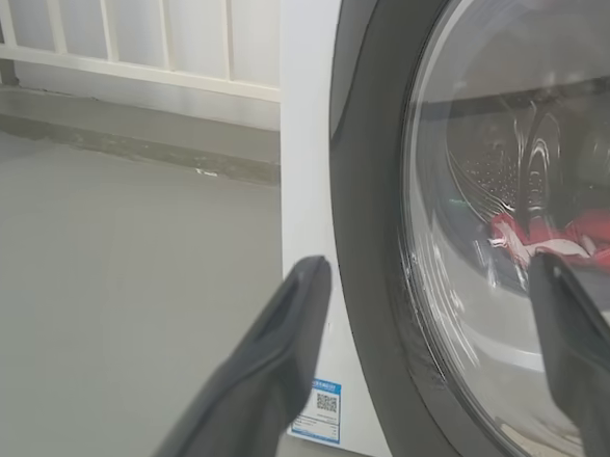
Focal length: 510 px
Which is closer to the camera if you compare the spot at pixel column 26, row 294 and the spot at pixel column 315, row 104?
The spot at pixel column 315, row 104.

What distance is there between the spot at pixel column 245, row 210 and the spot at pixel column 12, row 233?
0.50 meters.

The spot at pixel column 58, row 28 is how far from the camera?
1.59 meters.

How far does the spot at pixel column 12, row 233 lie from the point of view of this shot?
1.29 meters.

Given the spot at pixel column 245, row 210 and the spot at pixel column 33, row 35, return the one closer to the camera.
The spot at pixel column 245, row 210.

